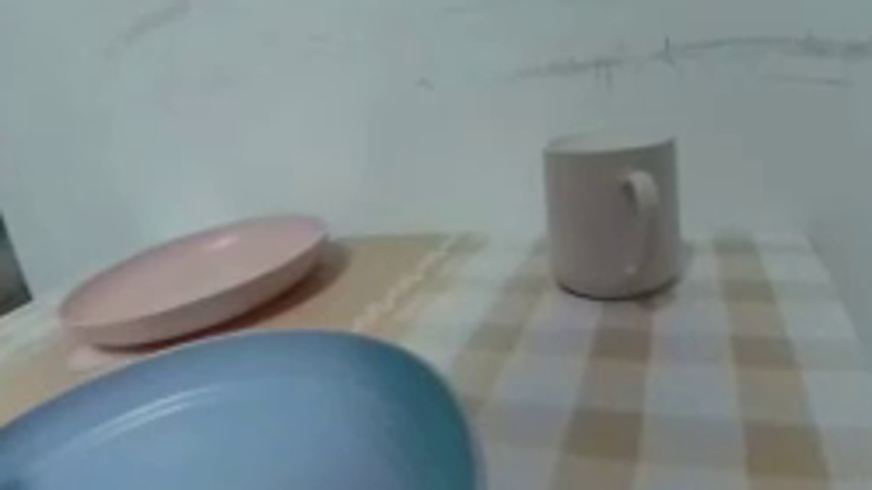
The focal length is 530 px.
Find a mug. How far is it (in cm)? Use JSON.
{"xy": [611, 187], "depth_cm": 28.2}
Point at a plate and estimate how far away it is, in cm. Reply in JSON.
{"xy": [183, 281], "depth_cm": 51.3}
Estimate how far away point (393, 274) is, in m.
0.421
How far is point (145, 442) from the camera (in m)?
0.216
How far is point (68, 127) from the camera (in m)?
0.719
